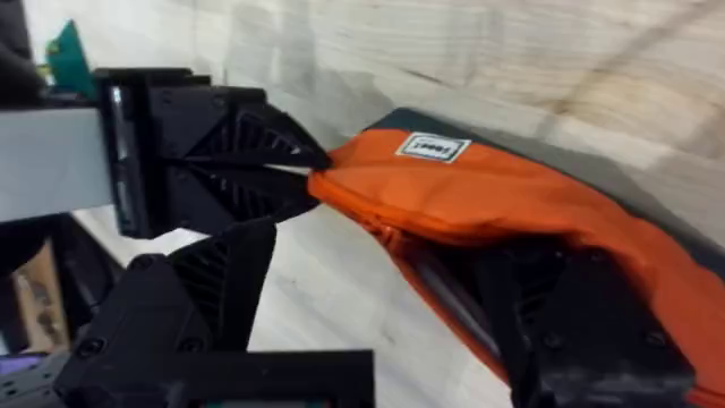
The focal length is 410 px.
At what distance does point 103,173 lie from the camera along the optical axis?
0.788 ft

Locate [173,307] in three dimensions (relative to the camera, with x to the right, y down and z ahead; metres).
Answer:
(-0.056, 0.032, 0.119)

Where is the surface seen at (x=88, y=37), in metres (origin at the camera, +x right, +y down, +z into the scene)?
(-0.385, -0.222, 0.572)

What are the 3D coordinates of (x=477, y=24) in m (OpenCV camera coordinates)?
(0.062, -0.099, 0.235)

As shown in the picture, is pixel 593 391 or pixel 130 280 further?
pixel 130 280

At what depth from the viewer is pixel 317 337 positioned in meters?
0.407

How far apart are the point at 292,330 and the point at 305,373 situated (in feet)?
1.174

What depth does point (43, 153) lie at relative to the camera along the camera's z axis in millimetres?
220

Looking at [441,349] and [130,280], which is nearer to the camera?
[130,280]

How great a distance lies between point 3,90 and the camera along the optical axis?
0.756ft

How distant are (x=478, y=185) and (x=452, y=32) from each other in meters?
0.099

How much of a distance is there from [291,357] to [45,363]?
1.528ft

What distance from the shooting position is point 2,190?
211 mm

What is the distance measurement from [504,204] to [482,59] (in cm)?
9.3

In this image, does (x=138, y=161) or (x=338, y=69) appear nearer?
(x=138, y=161)

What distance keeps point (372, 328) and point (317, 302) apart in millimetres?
65

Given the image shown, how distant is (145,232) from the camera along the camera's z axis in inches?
9.69

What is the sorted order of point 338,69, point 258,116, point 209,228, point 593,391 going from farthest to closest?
point 338,69, point 209,228, point 258,116, point 593,391

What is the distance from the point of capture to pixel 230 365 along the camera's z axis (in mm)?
97

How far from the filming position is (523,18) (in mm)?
218

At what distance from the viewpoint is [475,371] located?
295 mm

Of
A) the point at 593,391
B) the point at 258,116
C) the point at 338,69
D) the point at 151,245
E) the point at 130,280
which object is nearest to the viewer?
the point at 593,391

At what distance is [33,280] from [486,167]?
6.332 ft
